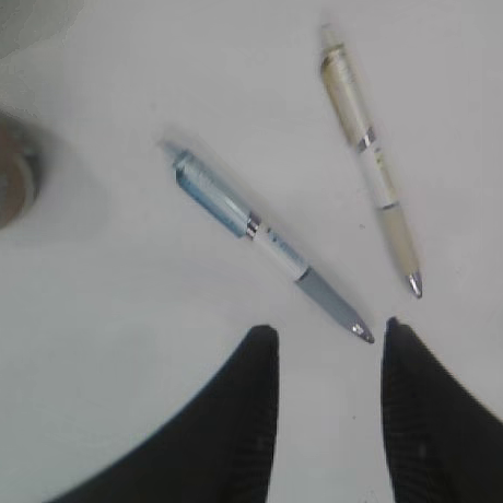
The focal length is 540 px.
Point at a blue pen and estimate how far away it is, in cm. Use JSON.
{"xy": [267, 242], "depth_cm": 27.0}
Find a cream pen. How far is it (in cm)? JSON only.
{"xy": [369, 160], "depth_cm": 27.1}
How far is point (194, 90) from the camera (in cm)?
25.8
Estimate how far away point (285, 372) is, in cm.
28.6
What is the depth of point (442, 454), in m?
0.072
